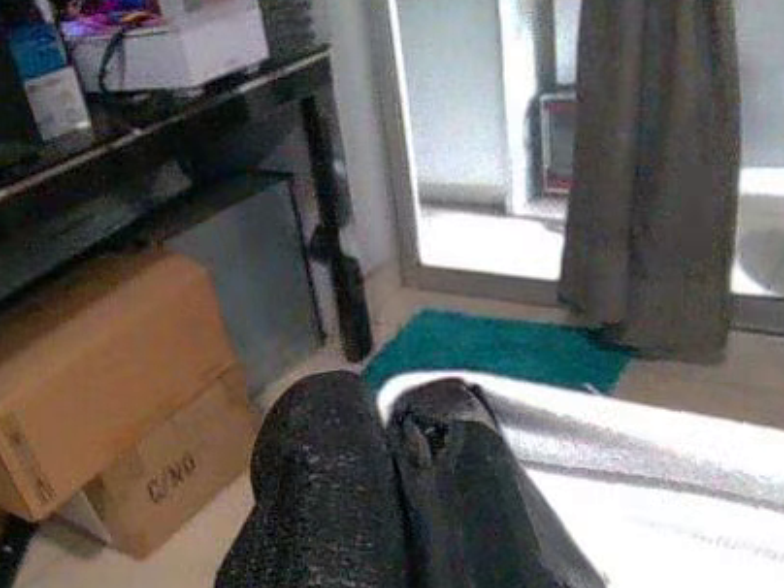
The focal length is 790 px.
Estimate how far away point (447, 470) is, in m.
0.071
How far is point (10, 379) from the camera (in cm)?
107.1
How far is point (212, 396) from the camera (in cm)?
132.1
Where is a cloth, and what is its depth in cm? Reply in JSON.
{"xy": [633, 117], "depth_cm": 125.0}
